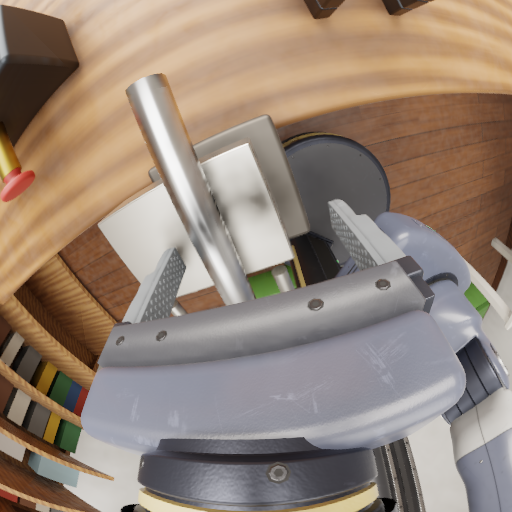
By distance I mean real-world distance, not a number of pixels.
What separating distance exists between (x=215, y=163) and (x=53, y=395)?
204.3 cm

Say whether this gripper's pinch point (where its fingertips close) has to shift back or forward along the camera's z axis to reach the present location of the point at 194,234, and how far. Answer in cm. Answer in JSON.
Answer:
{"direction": "back", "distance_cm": 2.8}

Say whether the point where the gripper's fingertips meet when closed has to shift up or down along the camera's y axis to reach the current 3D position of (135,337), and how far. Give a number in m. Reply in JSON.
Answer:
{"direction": "down", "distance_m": 0.043}

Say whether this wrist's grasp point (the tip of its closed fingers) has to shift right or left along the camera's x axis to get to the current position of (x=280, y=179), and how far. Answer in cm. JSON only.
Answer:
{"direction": "right", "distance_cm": 2.4}

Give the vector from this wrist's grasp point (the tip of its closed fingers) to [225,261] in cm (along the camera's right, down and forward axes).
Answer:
(-1.6, 1.7, -1.5)

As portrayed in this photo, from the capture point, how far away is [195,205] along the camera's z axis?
0.118 m

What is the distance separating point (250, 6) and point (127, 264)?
11.07 inches

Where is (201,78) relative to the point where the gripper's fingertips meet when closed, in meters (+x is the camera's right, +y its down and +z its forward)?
(-0.052, -0.166, 0.020)

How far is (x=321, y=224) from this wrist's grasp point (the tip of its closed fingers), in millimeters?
753

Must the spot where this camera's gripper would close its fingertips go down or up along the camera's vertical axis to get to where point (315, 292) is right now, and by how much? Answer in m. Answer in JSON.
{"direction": "down", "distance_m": 0.024}

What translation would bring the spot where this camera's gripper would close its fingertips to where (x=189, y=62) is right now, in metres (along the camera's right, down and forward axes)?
(-0.065, -0.183, 0.008)

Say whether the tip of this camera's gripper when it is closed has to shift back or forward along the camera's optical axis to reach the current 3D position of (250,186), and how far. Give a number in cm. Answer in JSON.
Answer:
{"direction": "back", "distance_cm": 1.9}

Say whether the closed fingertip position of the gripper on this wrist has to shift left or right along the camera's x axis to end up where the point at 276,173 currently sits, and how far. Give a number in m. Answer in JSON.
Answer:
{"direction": "right", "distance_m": 0.020}

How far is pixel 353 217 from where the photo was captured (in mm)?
115

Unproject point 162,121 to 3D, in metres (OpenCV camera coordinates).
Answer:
(-0.046, -0.067, 0.092)

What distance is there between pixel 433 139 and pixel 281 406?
141.9 cm

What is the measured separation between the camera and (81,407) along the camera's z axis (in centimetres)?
115.5

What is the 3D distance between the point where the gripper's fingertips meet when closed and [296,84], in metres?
0.169

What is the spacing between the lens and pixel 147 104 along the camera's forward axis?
0.279 feet

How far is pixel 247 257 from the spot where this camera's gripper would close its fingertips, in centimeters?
1.8
